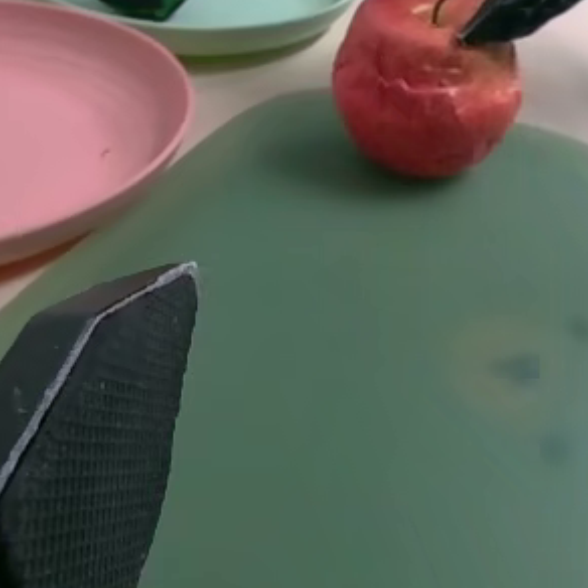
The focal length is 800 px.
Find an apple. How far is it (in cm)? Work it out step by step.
Location: (425, 79)
Edges: (333, 78), (520, 78)
Size in the image = 520 − 333 = 187 px
Physical size ≈ 7.3 cm
Depth = focal length × physical size ÷ size in the image = 800 × 7.3 ÷ 187 = 31.2 cm
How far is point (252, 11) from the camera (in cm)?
45.7
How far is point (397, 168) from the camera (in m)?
0.32
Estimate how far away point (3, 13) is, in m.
0.37
